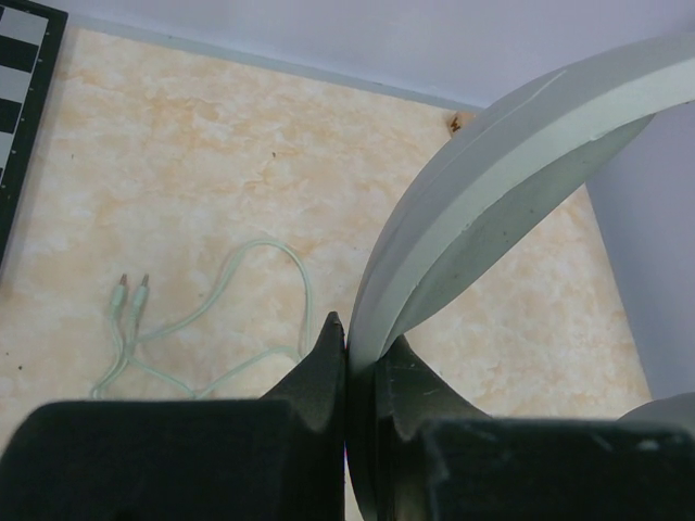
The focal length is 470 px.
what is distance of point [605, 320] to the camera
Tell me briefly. Roughly 0.707 meters from the viewpoint.
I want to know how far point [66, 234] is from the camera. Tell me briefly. 0.445 meters or so.
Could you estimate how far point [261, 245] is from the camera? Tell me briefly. 0.519 meters from the camera.
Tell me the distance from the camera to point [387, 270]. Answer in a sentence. It's about 0.096 meters away.
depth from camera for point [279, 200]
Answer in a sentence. I'd say 0.549 meters.
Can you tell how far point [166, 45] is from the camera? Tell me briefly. Depth: 0.561 meters.
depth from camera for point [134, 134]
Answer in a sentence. The depth is 0.506 meters.
